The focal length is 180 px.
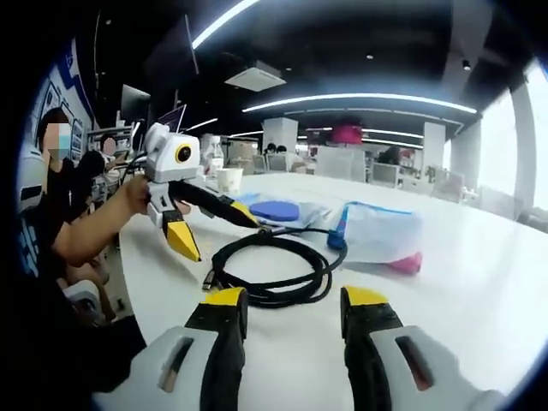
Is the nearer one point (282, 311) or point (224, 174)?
point (282, 311)

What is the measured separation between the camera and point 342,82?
3.08 meters

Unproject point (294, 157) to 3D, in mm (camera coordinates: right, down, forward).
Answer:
(83, -981, 3391)

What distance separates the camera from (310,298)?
152 millimetres

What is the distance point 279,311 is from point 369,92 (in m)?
4.54

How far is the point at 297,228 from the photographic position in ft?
0.95

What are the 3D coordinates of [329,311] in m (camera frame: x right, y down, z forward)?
(0.034, 0.090, 0.138)

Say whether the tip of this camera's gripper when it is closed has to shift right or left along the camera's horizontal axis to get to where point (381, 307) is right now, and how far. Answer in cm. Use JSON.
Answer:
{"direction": "right", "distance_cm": 3.5}

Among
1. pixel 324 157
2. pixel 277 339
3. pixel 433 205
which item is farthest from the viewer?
pixel 324 157

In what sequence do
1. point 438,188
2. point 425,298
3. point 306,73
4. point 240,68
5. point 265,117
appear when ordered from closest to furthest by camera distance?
1. point 425,298
2. point 438,188
3. point 240,68
4. point 306,73
5. point 265,117

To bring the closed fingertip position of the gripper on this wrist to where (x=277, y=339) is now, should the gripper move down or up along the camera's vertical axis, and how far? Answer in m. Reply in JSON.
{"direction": "down", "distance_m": 0.040}

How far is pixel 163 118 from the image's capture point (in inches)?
30.22

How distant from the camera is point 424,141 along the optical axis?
4.26 metres

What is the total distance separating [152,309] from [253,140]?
5.85 meters

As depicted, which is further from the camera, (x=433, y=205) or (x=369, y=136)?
(x=369, y=136)

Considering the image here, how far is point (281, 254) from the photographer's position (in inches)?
9.10

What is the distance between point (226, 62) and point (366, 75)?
8.810ft

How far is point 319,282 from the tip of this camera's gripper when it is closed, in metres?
0.05

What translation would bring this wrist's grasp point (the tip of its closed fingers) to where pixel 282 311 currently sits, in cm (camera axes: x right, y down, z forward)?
(-1.8, 3.2, 0.9)

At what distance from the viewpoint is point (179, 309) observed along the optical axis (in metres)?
0.12

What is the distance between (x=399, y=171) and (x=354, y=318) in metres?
3.00

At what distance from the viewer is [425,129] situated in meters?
4.19

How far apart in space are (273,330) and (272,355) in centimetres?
2.4

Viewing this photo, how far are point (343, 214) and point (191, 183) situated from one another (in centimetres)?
23.3

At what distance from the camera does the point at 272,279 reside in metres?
0.18

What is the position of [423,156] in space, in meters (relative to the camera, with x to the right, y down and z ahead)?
(4.143, -1.626, 4.395)

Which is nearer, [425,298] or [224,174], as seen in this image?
[425,298]
